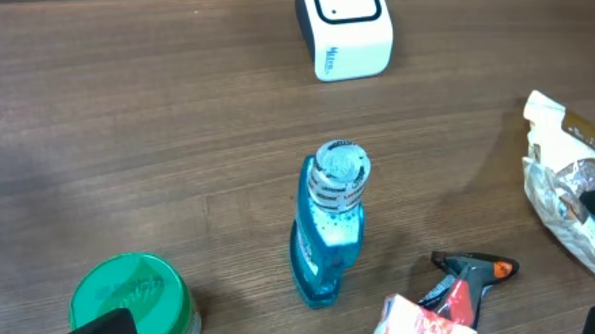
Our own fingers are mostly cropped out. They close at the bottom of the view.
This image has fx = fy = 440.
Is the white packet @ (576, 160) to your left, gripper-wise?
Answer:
no
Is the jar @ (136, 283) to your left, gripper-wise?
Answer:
yes
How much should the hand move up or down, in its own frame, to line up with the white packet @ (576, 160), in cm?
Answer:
down: 11.9
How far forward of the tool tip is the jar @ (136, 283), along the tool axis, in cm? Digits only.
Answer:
14.7
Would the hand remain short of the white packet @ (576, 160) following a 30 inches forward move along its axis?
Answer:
no
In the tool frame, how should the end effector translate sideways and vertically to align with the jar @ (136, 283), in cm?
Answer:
left: 14.2 and down: 11.0
